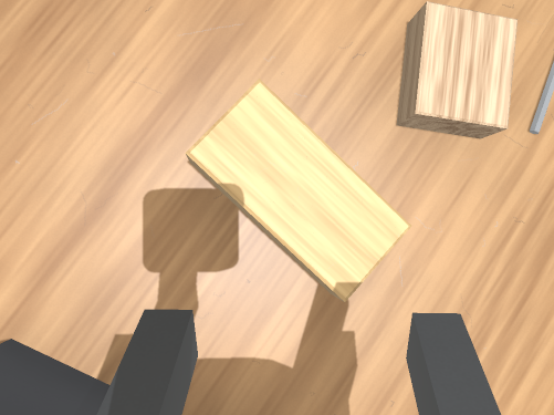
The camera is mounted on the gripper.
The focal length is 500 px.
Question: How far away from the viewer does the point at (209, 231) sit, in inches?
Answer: 9.1 inches

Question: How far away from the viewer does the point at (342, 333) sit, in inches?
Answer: 9.3 inches

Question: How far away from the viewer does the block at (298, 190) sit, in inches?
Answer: 8.1 inches

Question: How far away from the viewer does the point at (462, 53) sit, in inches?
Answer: 8.7 inches

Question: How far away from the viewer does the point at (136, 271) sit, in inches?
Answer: 9.0 inches

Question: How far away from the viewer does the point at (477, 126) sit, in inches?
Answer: 8.8 inches

